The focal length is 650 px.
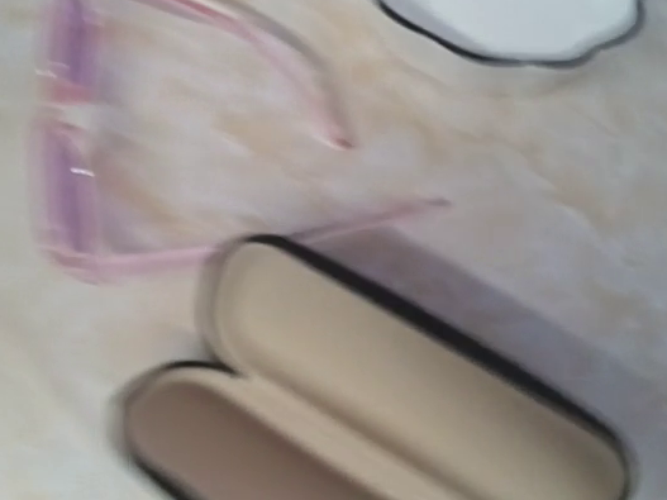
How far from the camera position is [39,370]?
0.248 m

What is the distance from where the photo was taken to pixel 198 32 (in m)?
0.297

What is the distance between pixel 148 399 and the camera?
244 millimetres

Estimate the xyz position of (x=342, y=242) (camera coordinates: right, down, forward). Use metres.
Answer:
(0.004, -0.003, 0.264)

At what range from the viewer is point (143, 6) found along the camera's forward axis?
302 millimetres

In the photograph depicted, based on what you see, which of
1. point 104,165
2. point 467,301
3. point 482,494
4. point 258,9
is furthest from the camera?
point 258,9

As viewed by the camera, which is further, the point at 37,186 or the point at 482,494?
the point at 37,186

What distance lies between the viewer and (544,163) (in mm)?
274

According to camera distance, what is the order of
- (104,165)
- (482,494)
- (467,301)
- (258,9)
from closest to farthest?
1. (482,494)
2. (467,301)
3. (104,165)
4. (258,9)

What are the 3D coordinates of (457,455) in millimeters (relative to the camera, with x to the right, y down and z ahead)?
(47, 78, 237)

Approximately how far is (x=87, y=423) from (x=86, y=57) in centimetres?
17.3

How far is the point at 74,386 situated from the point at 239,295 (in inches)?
3.05

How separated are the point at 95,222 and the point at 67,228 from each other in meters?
0.013

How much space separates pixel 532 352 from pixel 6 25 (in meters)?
0.298

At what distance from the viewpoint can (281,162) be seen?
0.275 metres

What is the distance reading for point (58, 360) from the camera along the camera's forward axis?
0.250 metres

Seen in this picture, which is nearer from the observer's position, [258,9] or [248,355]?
[248,355]

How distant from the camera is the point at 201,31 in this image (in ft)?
0.974

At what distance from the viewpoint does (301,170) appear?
274mm

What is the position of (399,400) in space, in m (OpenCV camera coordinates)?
(0.025, 0.058, 0.244)

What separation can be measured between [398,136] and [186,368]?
0.132 m

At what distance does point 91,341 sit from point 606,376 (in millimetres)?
208

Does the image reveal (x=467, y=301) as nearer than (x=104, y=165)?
Yes
